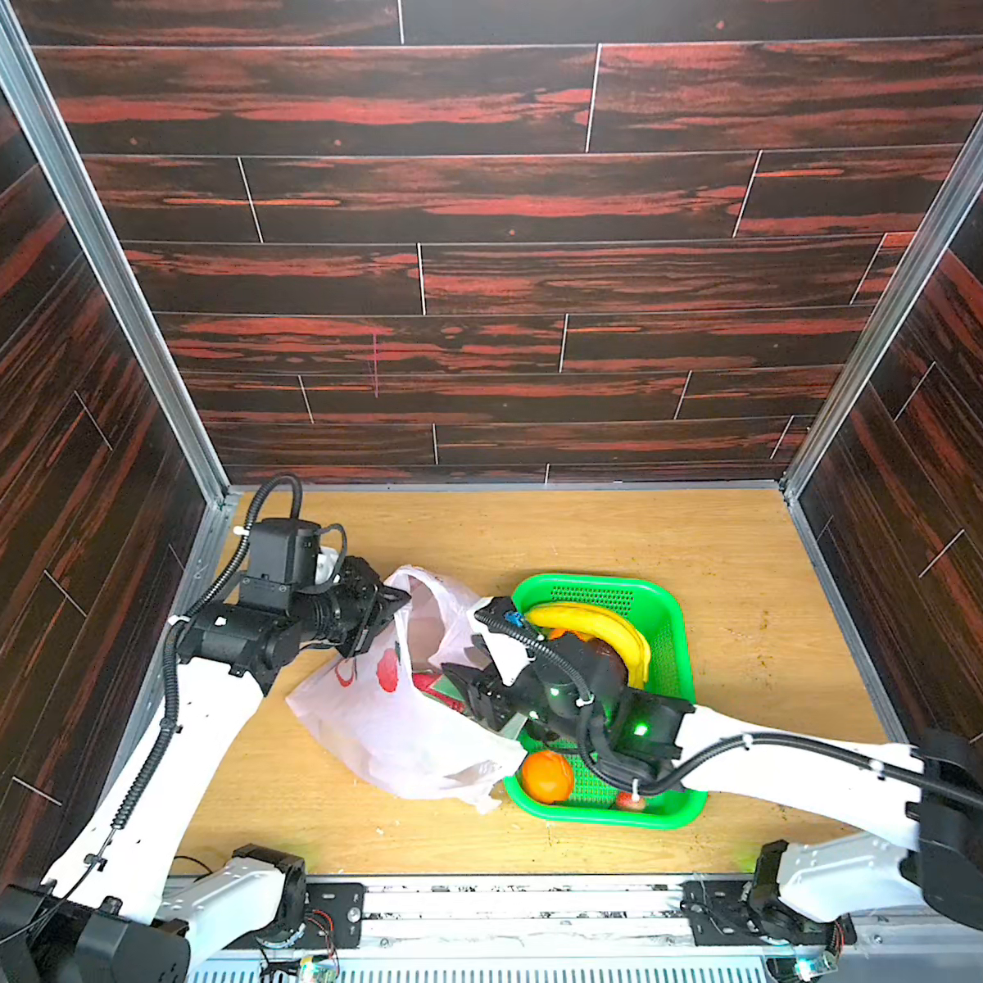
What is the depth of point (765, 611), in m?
1.042
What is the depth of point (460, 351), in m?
0.995
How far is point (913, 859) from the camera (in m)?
0.482
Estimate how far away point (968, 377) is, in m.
0.806
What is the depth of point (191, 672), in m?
0.487
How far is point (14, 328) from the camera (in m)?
0.724
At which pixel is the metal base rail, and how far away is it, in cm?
(428, 929), 75.4 cm
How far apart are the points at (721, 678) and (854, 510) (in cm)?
40.1
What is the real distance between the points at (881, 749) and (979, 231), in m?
0.787
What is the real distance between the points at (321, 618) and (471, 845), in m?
0.414
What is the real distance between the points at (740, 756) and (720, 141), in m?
0.740
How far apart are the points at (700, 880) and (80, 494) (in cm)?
98.7
